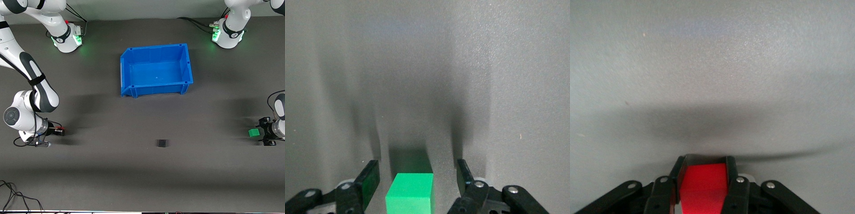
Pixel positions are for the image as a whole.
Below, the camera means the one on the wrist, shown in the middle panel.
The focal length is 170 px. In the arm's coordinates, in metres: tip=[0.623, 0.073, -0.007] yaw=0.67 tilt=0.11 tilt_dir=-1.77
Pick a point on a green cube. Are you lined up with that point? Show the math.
Green cube: pixel (409, 195)
Where the gripper would land: (418, 174)
Gap right in the picture ≈ -0.001 m
Gap up in the picture ≈ 0.002 m
Picture right, in the arm's axes = (cos(yaw), sin(yaw)) = (cos(0.67), sin(0.67)) = (0.784, 0.621)
Picture up, in the arm's axes = (-sin(yaw), cos(yaw)) = (-0.621, 0.784)
Move = gap right * picture right + gap up * picture up = -0.001 * (0.784, 0.621) + 0.002 * (-0.621, 0.784) = (-0.002, 0.001) m
Goal = tip + move = (0.623, 0.073) + (-0.002, 0.001) = (0.621, 0.074) m
Length of the move = sqrt((-0.002)^2 + 0.001^2) = 0.002 m
Lined up (within 0.02 m)? 0.002 < 0.02, so yes
